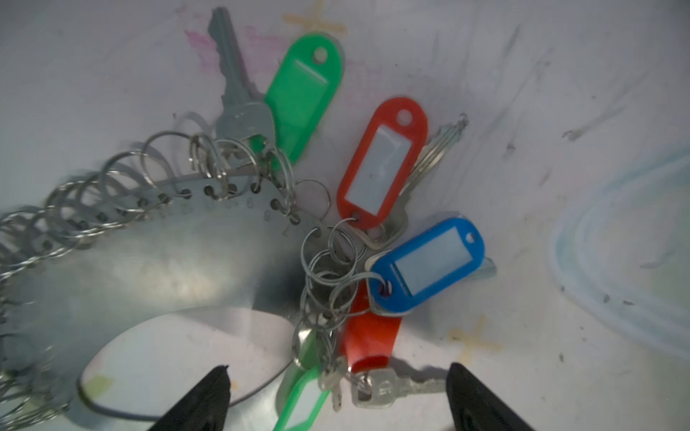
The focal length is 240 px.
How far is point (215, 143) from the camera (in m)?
0.099
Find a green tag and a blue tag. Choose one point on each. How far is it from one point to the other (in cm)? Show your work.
Green tag: at (305, 83), depth ≈ 9.3 cm
Blue tag: at (442, 255), depth ≈ 9.8 cm
Offset in the image plane ≈ 8.3 cm
Depth offset = 9.8 - 9.3 = 0.5 cm
Total distance = √(offset in the image plane² + depth offset²) = √(8.3² + 0.5²) = 8.3 cm
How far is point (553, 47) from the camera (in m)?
0.087
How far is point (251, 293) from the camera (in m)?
0.109
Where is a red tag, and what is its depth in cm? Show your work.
Location: (391, 144)
Opposite edges: (356, 150), (408, 175)
Span in the image = √((408 - 356)² + (175 - 150)²) = 58 px
True span ≈ 2.3 cm
Distance = focal length · true span / span in the image = 240 · 2.3 / 58 = 9.5 cm
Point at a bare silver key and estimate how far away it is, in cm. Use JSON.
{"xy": [391, 387], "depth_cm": 10.9}
